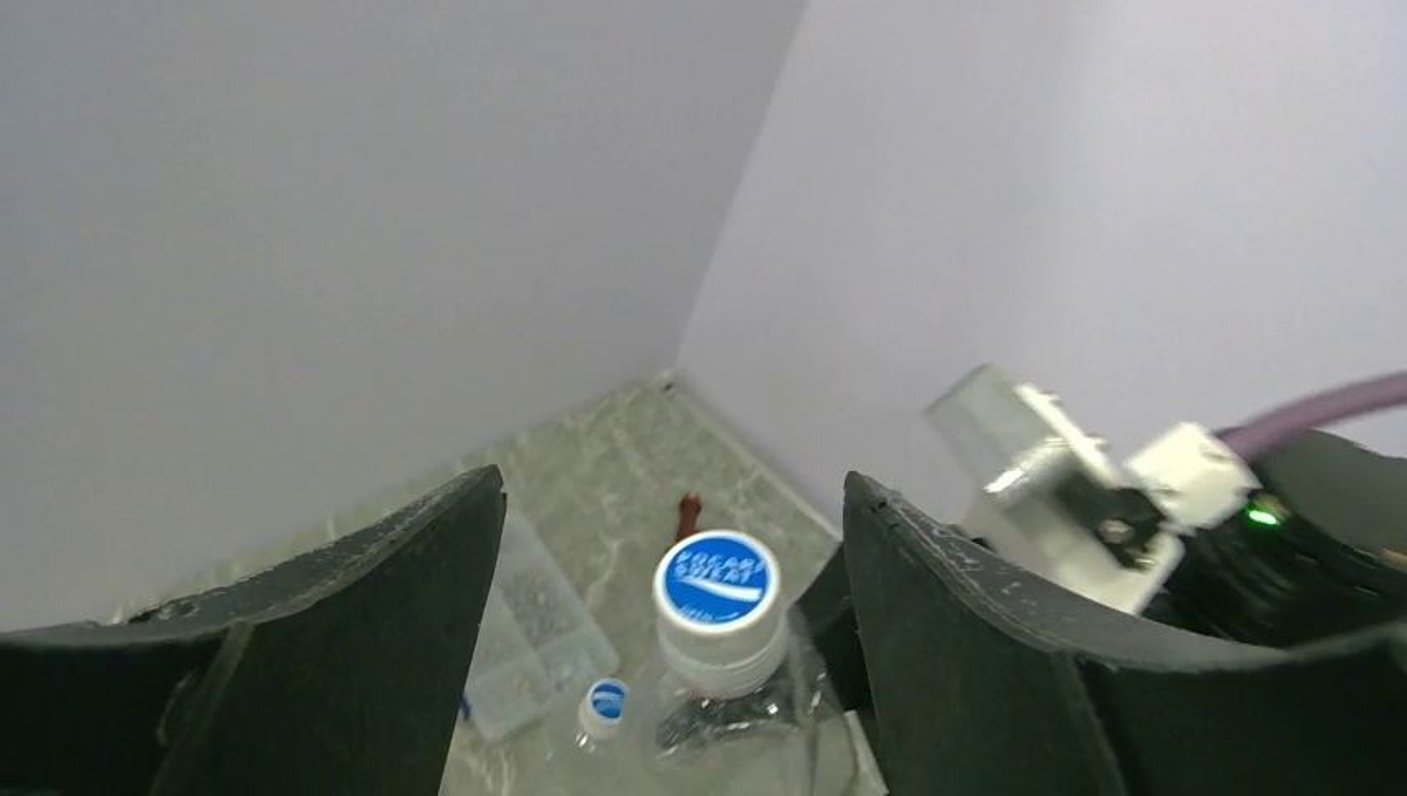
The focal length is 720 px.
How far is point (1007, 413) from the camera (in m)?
0.186
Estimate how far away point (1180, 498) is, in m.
0.160
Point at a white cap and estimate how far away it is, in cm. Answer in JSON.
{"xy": [720, 612], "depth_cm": 16.0}
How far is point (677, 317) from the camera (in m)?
1.013
